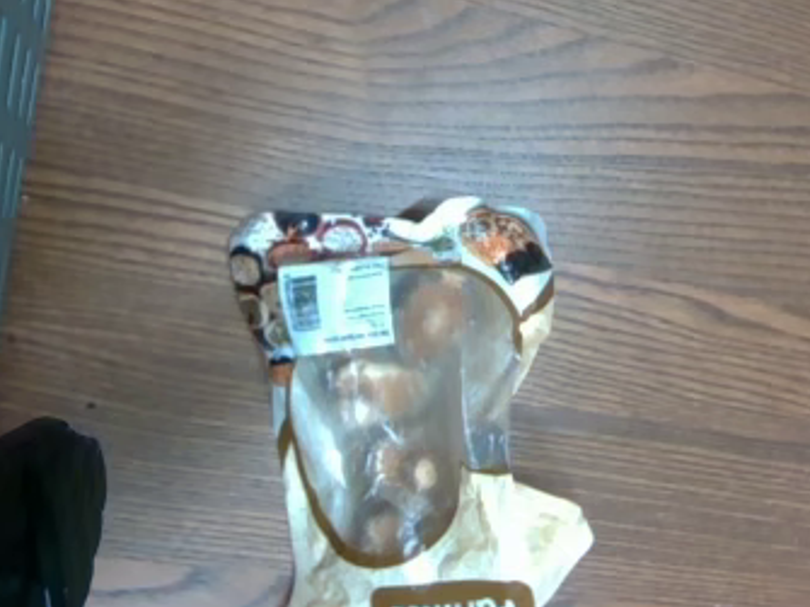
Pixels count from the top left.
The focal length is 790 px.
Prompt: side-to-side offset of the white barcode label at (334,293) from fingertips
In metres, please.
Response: left 0.057 metres

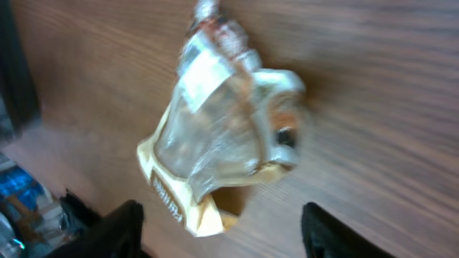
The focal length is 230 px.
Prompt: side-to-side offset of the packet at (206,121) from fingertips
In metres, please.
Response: left 0.017 metres

